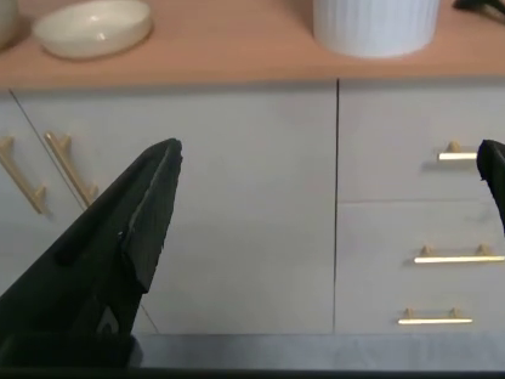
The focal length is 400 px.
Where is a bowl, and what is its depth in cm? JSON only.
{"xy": [79, 24], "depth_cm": 50.6}
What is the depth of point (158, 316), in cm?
86.9
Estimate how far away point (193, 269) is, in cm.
71.8
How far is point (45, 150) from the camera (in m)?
0.529
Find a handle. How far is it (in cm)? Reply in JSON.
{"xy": [1, 147], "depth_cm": 51.1}
